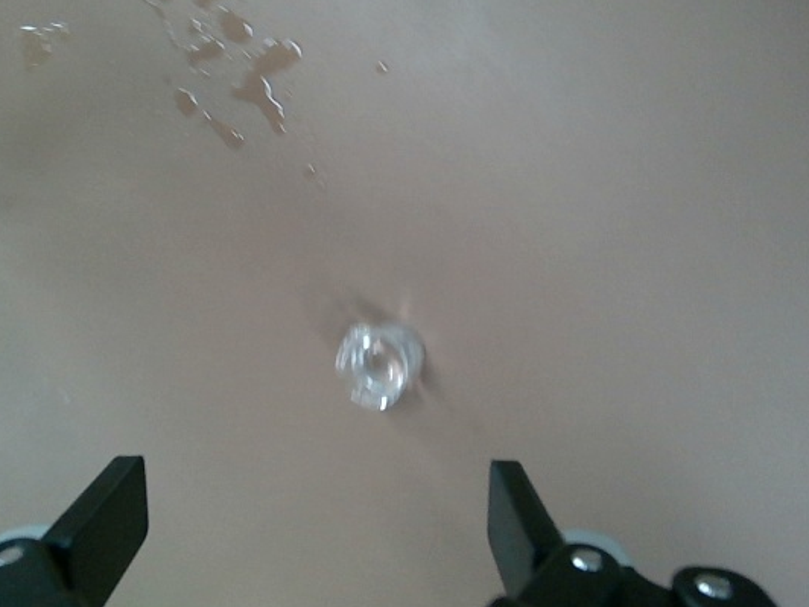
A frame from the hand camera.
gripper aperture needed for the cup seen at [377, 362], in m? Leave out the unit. 0.068
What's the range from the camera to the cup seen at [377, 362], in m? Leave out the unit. 0.433
